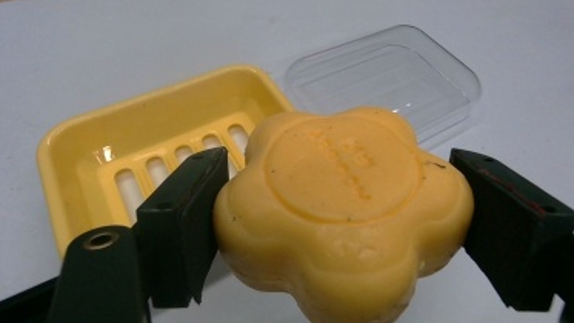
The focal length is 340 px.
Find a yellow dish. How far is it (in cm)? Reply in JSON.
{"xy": [111, 153], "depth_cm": 19.2}
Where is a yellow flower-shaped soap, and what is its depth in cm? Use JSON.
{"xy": [343, 208], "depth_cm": 6.8}
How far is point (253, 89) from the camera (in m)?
0.213
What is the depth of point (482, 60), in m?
0.290
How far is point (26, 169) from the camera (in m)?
0.197
